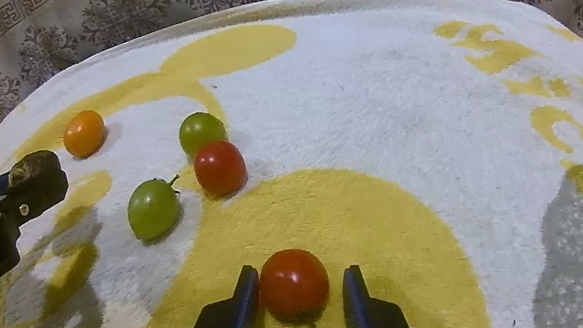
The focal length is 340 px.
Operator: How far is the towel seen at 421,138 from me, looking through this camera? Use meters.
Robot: 0.176 meters.
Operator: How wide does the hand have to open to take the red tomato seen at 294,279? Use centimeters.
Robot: 2.5 centimeters.
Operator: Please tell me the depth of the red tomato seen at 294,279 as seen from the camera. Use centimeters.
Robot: 11.4 centimeters.
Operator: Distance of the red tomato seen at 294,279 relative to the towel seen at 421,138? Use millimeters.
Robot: 111 millimeters.
